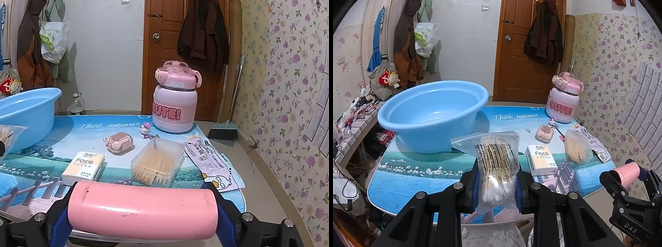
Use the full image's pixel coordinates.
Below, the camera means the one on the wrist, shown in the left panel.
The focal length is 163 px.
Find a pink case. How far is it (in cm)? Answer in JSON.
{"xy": [118, 143], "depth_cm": 28.2}
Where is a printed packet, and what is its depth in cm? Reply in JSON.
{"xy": [214, 166], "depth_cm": 25.4}
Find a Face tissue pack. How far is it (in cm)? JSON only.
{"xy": [83, 167], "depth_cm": 22.0}
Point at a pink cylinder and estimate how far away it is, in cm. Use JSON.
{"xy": [143, 212], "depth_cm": 8.2}
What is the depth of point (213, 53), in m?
1.258
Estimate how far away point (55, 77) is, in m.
1.246
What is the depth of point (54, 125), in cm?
39.8
